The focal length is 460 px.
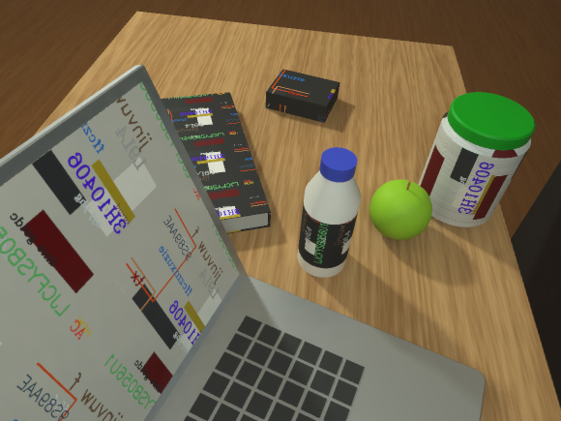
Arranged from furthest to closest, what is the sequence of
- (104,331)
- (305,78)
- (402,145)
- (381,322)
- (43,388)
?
1. (305,78)
2. (402,145)
3. (381,322)
4. (104,331)
5. (43,388)

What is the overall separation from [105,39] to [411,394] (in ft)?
8.854

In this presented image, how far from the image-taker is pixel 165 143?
1.110ft

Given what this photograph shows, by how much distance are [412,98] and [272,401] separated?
1.674 feet

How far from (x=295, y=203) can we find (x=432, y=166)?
0.513 feet

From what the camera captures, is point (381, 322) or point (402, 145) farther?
point (402, 145)

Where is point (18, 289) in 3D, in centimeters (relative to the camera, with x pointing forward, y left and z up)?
(25.1, 14.2, -4.3)

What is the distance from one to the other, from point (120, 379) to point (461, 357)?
28.4 centimetres

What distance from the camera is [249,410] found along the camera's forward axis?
0.349 meters

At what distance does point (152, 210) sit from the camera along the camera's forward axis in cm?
33.0

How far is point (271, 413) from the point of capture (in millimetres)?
348

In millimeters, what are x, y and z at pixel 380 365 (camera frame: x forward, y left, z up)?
(379, -84, -130)

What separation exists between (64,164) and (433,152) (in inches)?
14.26

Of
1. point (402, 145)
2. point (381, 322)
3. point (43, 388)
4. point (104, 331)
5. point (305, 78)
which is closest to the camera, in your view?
point (43, 388)

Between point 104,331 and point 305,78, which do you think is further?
point 305,78

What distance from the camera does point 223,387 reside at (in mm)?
360

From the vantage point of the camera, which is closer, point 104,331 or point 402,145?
point 104,331

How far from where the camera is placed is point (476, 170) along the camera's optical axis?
0.446 metres

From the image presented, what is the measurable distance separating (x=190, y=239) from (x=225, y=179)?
0.514 ft

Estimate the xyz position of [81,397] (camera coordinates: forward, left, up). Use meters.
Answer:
(0.288, 0.124, -0.117)

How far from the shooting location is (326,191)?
15.04 inches

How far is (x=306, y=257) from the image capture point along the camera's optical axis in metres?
0.444

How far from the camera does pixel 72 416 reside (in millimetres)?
283
